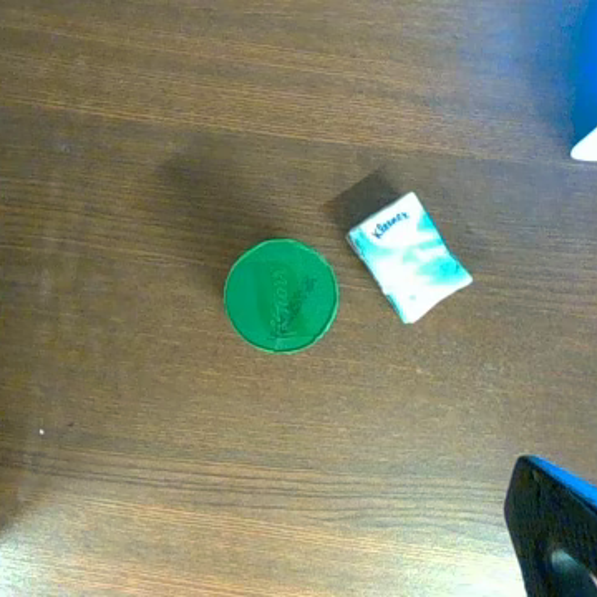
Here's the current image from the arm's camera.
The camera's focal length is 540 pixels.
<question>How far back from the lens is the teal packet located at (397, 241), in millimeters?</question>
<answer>361 mm</answer>
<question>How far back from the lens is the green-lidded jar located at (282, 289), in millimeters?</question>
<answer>310 mm</answer>
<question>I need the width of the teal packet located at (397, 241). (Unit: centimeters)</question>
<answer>5.0 cm</answer>
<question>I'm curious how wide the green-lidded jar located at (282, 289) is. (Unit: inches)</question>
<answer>2.5 in</answer>
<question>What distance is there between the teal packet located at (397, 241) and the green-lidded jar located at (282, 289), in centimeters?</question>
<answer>10.1 cm</answer>
